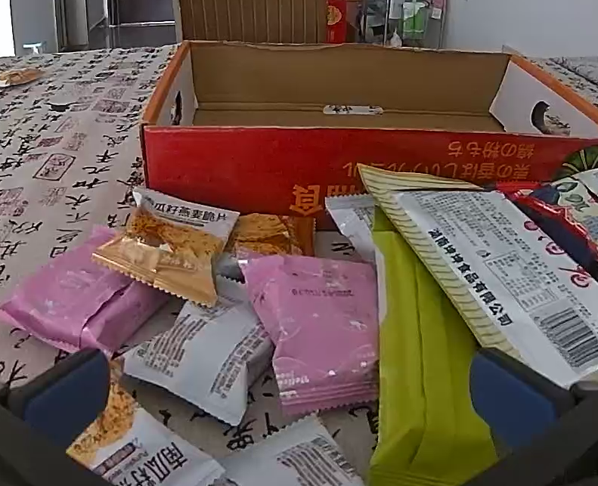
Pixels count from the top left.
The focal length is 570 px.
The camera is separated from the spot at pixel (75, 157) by 44 cm.
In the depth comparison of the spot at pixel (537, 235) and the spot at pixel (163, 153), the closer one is the spot at pixel (537, 235).
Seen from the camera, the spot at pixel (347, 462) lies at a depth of 19 cm.
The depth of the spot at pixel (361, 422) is 23 cm.
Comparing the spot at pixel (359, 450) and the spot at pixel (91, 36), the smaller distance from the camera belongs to the spot at pixel (359, 450).
